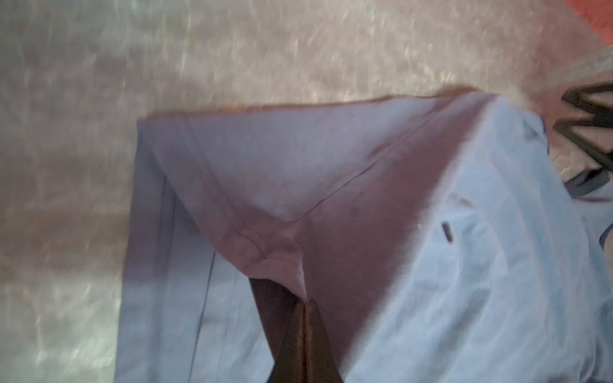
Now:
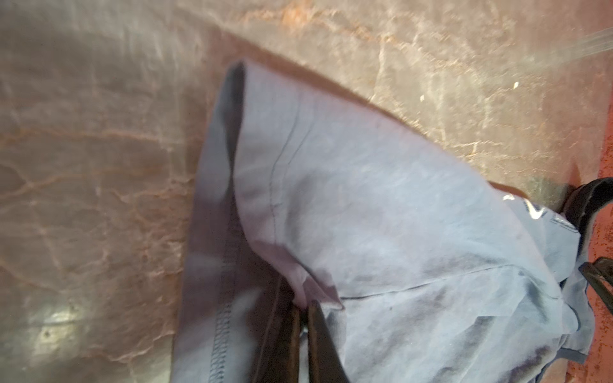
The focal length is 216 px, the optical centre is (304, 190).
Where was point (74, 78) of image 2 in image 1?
[78, 179]
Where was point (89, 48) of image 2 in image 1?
[88, 161]
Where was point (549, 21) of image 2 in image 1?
[502, 64]
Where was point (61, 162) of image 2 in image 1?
[66, 230]
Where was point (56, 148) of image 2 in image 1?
[64, 221]
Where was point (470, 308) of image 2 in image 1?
[417, 341]
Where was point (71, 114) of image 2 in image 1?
[75, 200]
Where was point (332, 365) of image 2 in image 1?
on the gripper
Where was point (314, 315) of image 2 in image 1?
on the gripper
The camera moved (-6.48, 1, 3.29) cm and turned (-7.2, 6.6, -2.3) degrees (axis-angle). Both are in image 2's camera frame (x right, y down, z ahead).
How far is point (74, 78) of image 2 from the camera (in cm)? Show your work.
Same point in image 1: (78, 179)
Lens distortion: small, but non-square pixels can throw off triangulation
Depth: about 7.4 cm
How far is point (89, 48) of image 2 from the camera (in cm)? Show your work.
Same point in image 1: (88, 161)
Lens distortion: small, but non-square pixels can throw off triangulation
Depth: about 7.5 cm
